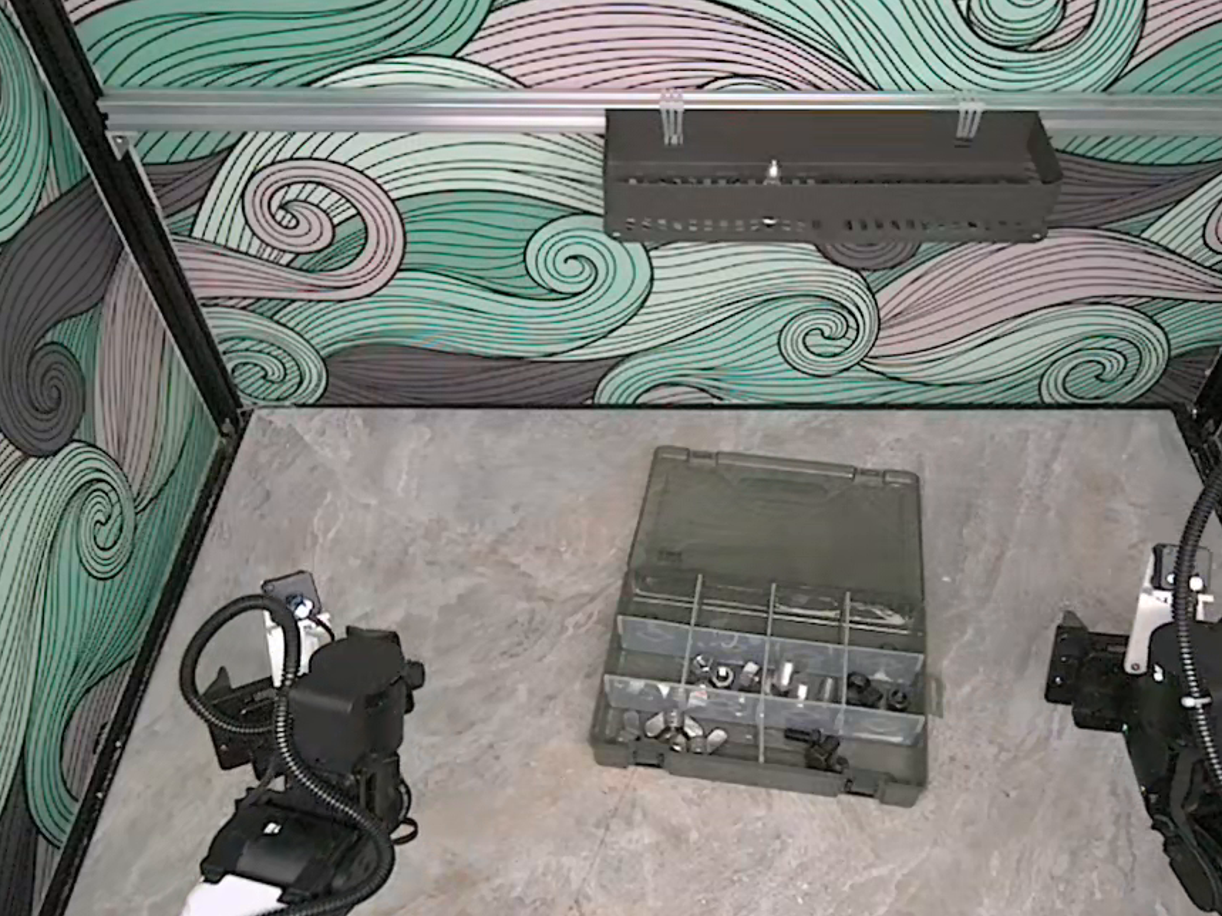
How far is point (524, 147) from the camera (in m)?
1.02
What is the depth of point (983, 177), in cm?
96.7
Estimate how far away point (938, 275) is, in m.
1.14
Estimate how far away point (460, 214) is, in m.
1.08
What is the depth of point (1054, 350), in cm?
122.5
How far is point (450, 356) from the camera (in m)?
1.24
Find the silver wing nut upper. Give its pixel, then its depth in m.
(683, 733), 0.955 m
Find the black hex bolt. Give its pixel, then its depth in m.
(821, 755), 0.934 m
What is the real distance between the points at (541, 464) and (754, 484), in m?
0.25
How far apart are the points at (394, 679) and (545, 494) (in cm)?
55.1
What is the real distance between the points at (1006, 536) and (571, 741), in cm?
51.8
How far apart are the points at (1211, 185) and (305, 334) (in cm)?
99.2
